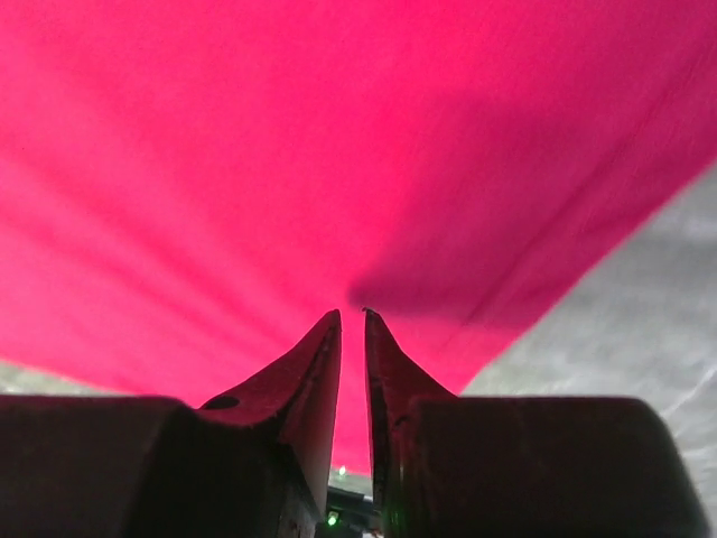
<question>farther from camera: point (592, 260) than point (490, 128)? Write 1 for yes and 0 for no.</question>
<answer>1</answer>
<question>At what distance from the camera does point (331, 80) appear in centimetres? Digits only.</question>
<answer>9.9</answer>
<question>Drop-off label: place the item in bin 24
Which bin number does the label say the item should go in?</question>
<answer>Bin 24</answer>
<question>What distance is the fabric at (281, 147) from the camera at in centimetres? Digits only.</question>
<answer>11.6</answer>
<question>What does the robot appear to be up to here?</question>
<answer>Handling a piece of cloth</answer>
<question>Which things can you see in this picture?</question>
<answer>A pinkish-red cloth, a grey surface beneath it, and the dark jaws of a gripper are in view.</answer>
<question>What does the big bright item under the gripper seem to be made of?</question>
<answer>Fabric</answer>
